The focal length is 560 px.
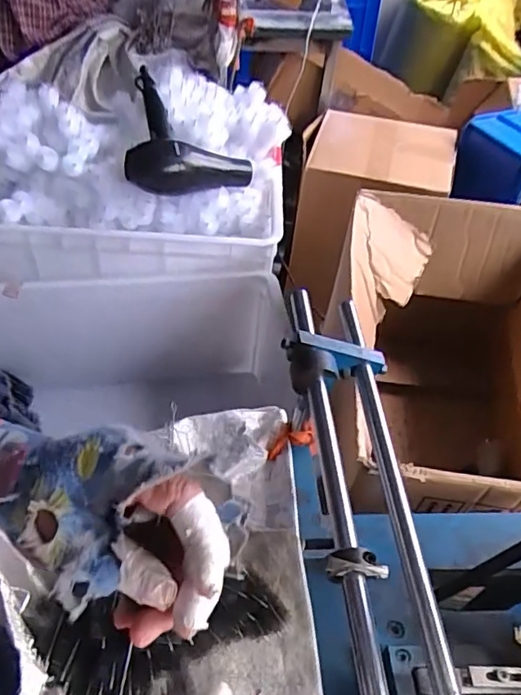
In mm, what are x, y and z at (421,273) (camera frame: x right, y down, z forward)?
(252, -111, 957)

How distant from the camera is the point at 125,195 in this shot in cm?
99.9

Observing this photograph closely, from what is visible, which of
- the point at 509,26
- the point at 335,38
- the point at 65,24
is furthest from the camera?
the point at 509,26

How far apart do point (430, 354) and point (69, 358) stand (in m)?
0.692

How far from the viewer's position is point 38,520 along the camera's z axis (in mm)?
215

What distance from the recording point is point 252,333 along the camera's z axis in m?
1.061

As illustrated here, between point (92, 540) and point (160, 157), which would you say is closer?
point (92, 540)

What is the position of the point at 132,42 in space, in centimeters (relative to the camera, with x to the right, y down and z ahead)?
(-28.0, -63.8, 128.4)

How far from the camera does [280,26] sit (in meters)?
1.398

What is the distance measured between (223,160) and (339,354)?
0.649 meters

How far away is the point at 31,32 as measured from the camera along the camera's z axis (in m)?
1.287

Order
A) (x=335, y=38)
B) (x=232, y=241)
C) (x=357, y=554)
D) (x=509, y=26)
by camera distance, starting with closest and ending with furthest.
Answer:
(x=357, y=554) → (x=232, y=241) → (x=335, y=38) → (x=509, y=26)

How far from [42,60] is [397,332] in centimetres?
93.4

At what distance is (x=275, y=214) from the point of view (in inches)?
40.79

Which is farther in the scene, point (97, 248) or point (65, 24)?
point (65, 24)

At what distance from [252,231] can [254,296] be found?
11.2 centimetres

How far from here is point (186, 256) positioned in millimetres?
972

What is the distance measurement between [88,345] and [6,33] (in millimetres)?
727

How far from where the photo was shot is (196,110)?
1.087 meters

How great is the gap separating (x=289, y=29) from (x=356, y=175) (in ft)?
1.243

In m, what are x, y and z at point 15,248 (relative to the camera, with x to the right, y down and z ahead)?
(-0.418, -0.166, 0.956)

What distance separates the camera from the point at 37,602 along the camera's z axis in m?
0.395

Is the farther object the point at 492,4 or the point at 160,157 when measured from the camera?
the point at 492,4
